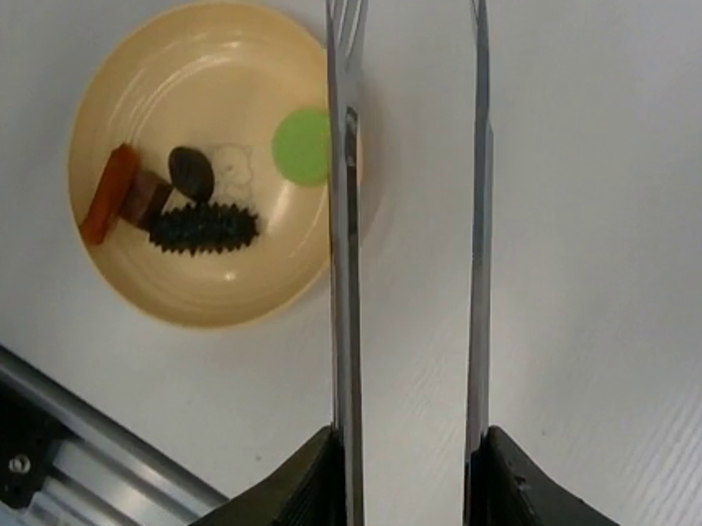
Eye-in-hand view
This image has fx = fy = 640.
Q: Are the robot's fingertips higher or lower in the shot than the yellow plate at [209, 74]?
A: lower
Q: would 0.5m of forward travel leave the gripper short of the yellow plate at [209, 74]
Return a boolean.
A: false
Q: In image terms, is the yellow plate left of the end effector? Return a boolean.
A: true
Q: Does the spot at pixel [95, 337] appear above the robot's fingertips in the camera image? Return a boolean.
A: true
